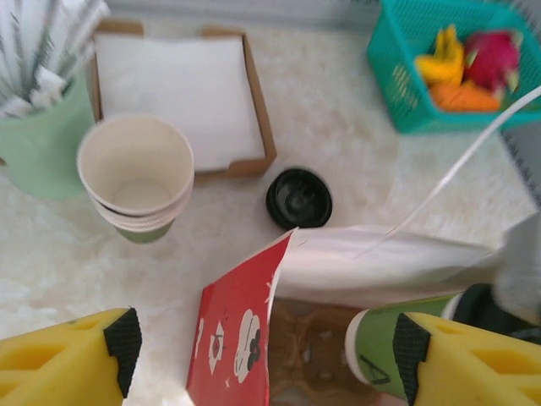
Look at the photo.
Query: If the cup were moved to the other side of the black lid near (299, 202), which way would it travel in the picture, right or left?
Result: right
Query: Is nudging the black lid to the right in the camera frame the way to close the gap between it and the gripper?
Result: no
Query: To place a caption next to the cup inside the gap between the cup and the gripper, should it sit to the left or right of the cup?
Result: right
